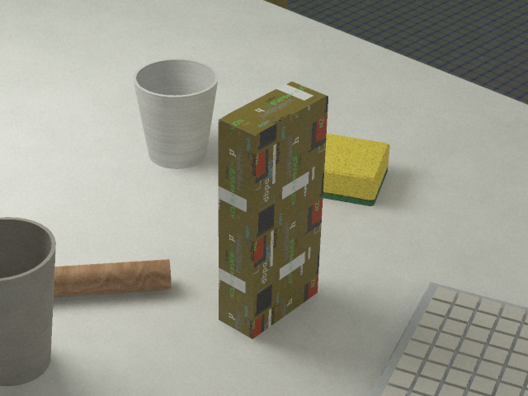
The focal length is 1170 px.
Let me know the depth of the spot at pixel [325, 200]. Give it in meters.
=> approximately 1.105 m
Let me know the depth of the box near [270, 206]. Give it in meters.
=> approximately 0.878 m
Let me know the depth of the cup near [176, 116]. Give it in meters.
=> approximately 1.107 m
